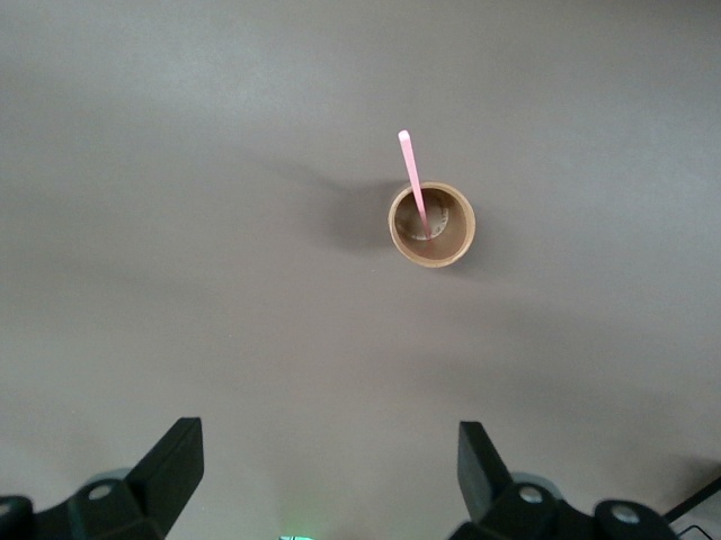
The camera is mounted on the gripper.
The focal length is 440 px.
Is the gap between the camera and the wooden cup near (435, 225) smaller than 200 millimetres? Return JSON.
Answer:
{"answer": false}
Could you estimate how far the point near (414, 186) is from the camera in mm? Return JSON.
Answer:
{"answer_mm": 393}
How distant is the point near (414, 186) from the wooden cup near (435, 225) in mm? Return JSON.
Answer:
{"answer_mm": 139}
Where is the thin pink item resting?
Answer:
Inside the cup
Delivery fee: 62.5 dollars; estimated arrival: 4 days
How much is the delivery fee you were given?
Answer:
62.5 dollars
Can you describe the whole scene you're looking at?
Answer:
I see a plain grey surface with a round, light brown cup standing on it and a thin pink stick leaning inside. Soft shadows spread around the cup. The two black fingers of my gripper show at the bottom edge of the view.
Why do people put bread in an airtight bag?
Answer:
It keeps the bread from drying out and going stale too quickly.
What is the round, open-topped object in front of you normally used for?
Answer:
Holding drinks
